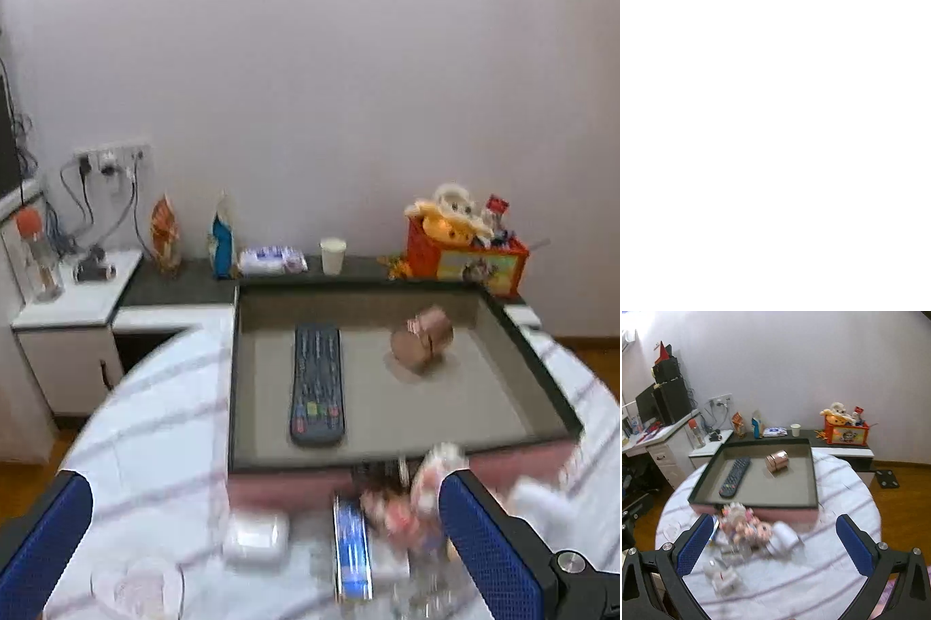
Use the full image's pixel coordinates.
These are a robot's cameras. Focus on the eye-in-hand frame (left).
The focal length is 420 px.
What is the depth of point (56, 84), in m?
0.935
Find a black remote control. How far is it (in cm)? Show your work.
Location: (318, 385)
Opposite edges: (292, 385), (343, 385)
Apparent size = 343 - 292 = 51 px
Real size ~ 4.5 cm
Depth = focal length * real size / apparent size = 420 * 4.5 / 51 = 37.1 cm
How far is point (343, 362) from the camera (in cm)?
41.4
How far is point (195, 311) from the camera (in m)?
1.061
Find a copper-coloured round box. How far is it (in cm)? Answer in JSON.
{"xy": [422, 341], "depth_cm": 37.4}
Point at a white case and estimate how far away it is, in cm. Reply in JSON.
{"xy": [257, 534], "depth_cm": 26.1}
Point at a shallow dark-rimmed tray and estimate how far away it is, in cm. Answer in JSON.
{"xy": [235, 381], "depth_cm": 33.2}
